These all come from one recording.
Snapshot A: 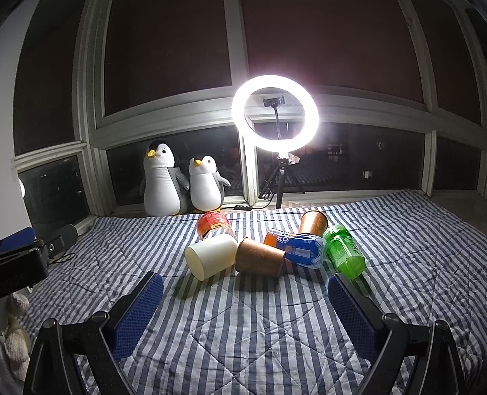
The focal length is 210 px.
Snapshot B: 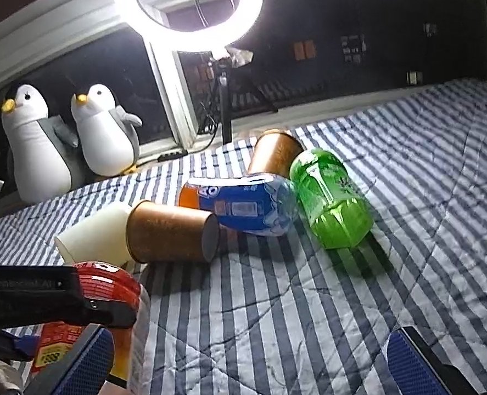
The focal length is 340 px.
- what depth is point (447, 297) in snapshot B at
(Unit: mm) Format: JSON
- {"answer_mm": 237}
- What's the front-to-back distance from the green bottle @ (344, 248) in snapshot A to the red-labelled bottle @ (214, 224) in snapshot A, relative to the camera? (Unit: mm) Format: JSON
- {"answer_mm": 104}
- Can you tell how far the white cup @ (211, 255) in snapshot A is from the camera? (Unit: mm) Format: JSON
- {"answer_mm": 380}
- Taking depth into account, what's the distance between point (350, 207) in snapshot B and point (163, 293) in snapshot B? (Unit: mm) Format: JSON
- {"answer_mm": 204}
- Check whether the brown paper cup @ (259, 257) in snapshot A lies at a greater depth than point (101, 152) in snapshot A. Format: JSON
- {"answer": false}
